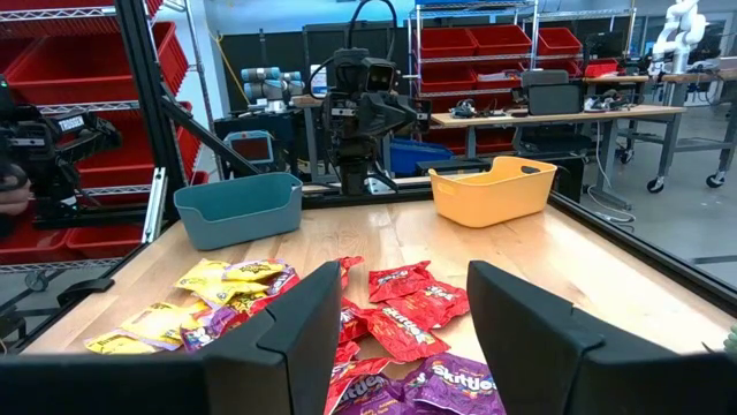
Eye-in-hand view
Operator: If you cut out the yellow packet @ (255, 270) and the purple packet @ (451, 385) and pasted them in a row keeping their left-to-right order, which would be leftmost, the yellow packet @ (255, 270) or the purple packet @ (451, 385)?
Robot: the yellow packet
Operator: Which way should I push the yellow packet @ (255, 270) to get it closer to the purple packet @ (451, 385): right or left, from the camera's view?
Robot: right
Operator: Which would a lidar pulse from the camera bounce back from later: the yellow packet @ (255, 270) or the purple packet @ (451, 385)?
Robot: the yellow packet
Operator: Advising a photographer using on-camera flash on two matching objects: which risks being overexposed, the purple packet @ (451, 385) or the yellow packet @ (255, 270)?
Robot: the purple packet
